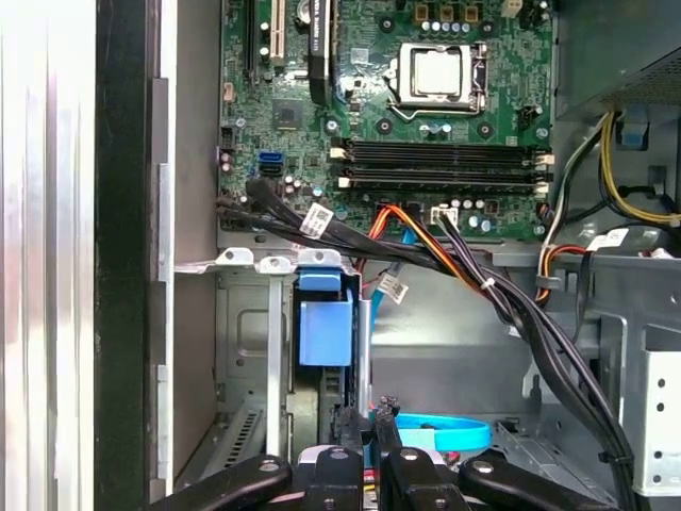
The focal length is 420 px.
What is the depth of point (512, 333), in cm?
33.1
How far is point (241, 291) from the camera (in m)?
0.324
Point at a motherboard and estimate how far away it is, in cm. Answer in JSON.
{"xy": [365, 105], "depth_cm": 30.9}
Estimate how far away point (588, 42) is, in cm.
28.2
